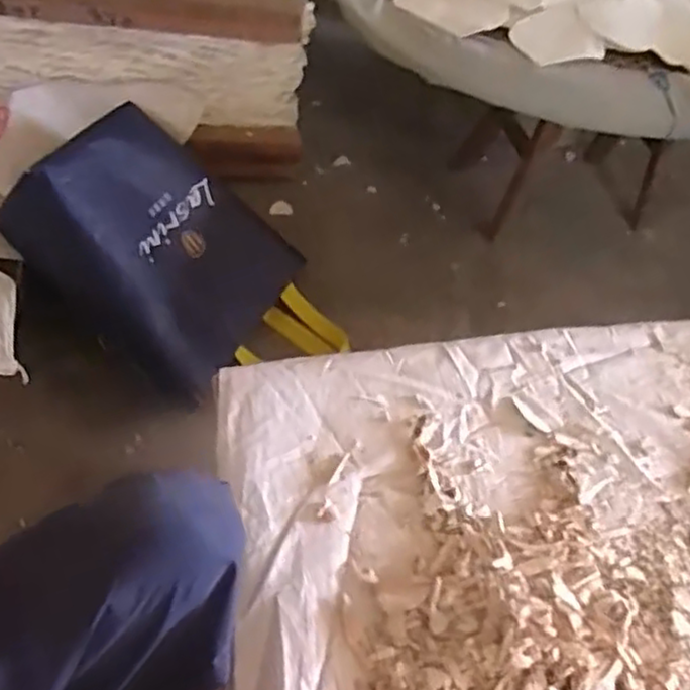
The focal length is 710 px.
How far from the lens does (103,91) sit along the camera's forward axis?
1101mm

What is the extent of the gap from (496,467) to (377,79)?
1.008 meters

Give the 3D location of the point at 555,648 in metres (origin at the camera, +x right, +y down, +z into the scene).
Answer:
(0.153, 0.220, 0.514)

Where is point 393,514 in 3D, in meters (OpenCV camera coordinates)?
(0.041, 0.142, 0.592)

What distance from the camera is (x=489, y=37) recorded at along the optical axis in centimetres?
107.5

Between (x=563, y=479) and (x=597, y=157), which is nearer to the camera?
(x=563, y=479)

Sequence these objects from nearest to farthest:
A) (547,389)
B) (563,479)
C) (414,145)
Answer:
(563,479) → (547,389) → (414,145)

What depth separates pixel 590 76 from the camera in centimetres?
104.0

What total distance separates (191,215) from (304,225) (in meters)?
0.246

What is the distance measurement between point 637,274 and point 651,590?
0.774 meters

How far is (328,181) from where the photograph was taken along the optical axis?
1294 millimetres

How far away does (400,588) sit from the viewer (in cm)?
54.5

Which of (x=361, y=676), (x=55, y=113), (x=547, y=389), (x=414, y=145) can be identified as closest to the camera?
(x=361, y=676)

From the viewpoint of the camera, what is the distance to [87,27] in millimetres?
1016

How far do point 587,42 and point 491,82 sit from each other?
149 millimetres

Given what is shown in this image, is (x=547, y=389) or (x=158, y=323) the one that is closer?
(x=547, y=389)

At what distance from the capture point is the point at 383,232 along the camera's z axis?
1.233 m

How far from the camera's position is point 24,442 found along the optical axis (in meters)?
0.910

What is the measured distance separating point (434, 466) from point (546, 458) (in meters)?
0.108

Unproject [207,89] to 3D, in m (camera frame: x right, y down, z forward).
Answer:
(-0.222, -0.412, 1.149)

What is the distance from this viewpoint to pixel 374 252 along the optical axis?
119.9cm

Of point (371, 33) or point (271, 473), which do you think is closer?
point (271, 473)

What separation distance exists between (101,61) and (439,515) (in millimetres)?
863
